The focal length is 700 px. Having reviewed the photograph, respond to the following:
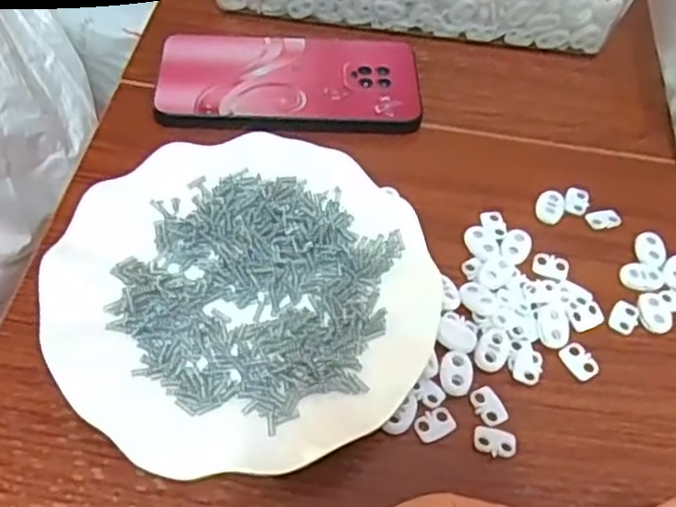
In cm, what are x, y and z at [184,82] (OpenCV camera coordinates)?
(-9.5, -10.6, 42.9)

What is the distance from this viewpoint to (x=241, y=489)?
0.996 feet

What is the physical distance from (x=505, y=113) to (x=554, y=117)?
0.103 feet

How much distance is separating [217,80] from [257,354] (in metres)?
0.190

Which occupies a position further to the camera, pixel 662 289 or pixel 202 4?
pixel 202 4

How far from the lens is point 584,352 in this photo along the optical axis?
0.351m

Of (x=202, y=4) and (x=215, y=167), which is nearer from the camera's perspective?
(x=215, y=167)

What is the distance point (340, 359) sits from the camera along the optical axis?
1.069 feet

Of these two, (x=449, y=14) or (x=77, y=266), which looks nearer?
(x=77, y=266)

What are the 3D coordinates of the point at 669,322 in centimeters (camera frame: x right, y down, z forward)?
(16.8, 3.5, 36.2)

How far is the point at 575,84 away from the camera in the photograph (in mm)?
480

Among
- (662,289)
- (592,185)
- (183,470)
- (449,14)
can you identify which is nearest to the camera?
(183,470)

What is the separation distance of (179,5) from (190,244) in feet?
0.717

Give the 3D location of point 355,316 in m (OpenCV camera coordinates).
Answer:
(0.008, 0.031, 0.343)

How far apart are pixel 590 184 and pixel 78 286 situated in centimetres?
29.4

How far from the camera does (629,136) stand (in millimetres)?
446

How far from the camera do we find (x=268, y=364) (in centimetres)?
32.7

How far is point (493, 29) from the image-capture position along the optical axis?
479 mm

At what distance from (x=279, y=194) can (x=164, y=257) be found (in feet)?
0.230

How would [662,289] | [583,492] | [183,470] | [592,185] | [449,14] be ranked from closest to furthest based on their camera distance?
[183,470], [583,492], [662,289], [592,185], [449,14]

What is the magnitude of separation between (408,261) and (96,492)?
18.1 centimetres

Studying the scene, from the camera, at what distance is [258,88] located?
0.434m

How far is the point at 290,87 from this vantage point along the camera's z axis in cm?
43.7
